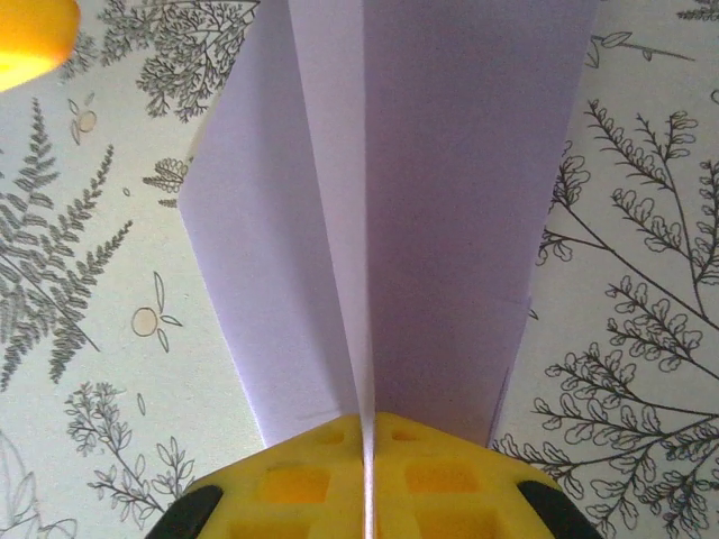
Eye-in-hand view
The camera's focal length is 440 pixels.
(1) As seen in the photo, which lies farther from the camera: the spot at column 201, row 210 or the spot at column 547, row 252?
Solution: The spot at column 201, row 210
(2) What distance is the spot at column 670, row 190 from the camera at? No need to be exact.
Solution: About 9 cm
(3) Straight-line distance, the spot at column 201, row 210 to the spot at column 547, row 252? No need to be exact.
Solution: About 9 cm
(4) Depth to the spot at column 224, row 120, please. No need to be exact.
Solution: About 13 cm
(5) How far is it from the spot at column 120, row 399 over to the spot at column 670, row 190? No need to be exact.
Solution: About 14 cm
